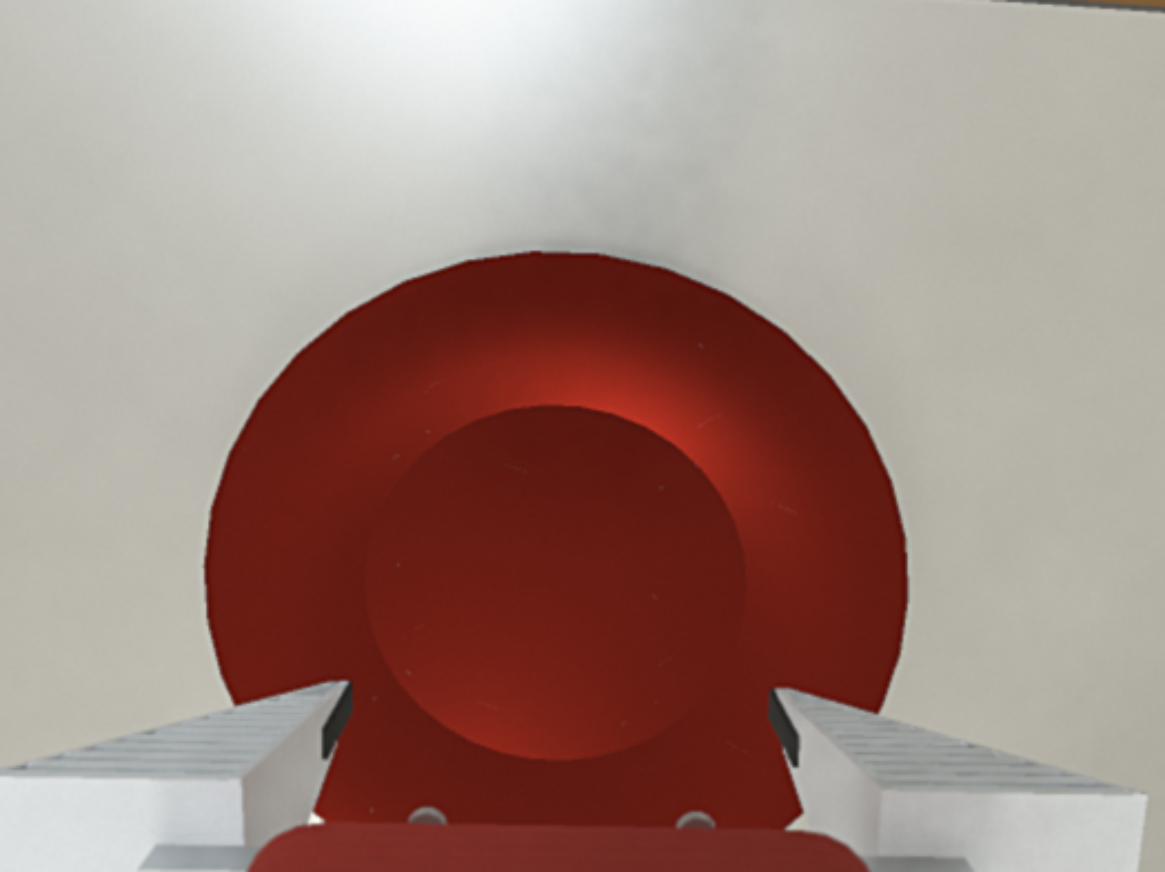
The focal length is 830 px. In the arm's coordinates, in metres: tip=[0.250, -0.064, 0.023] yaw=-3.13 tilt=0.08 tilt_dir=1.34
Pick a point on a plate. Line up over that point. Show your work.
Plate: pixel (558, 546)
Where the gripper would land: (568, 541)
Gap right in the picture ≈ -0.003 m
Gap up in the picture ≈ -0.002 m
Picture right, in the arm's axes = (cos(yaw), sin(yaw)) = (cos(-3.13), sin(-3.13)) = (-1.000, -0.012)
Picture up, in the arm's axes = (-sin(yaw), cos(yaw)) = (0.012, -1.000)
Move = gap right * picture right + gap up * picture up = -0.003 * (-1.000, -0.012) + (-0.002) * (0.012, -1.000) = (0.003, 0.002) m
Target = tip + move = (0.250, -0.064) + (0.003, 0.002) = (0.253, -0.062) m
Distance to move = sqrt(0.003^2 + 0.002^2) = 0.004 m
Lined up before the move (within 0.02 m)? 0.004 < 0.02, so yes
